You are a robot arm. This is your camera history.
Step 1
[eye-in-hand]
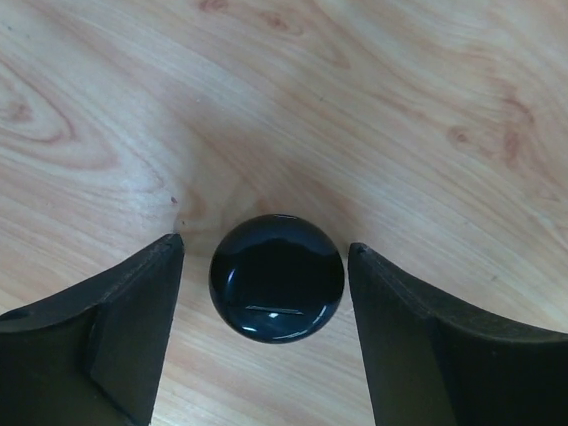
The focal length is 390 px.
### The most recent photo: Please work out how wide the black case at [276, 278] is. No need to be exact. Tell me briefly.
The black case at [276, 278] has a width of 5 centimetres.

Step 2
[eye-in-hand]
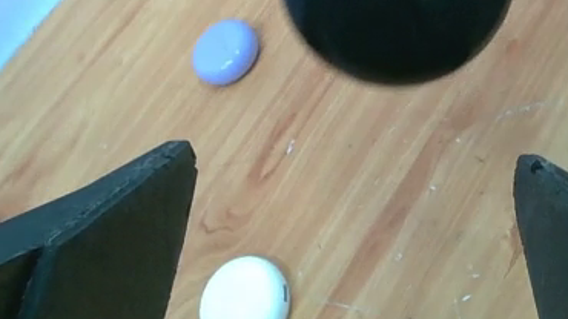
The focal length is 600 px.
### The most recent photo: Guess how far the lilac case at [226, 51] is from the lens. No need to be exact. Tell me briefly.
The distance from the camera to the lilac case at [226, 51] is 41 centimetres.

